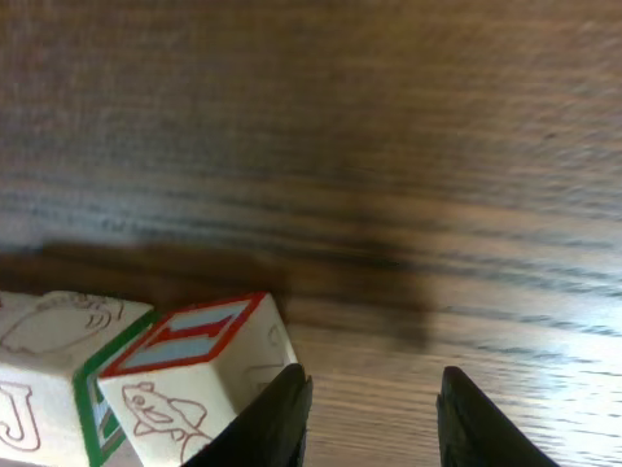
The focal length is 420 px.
Q1. How far am I from the block at <200, 365>, measured at the fingertips? Answer in millimeters.
A1. 37mm

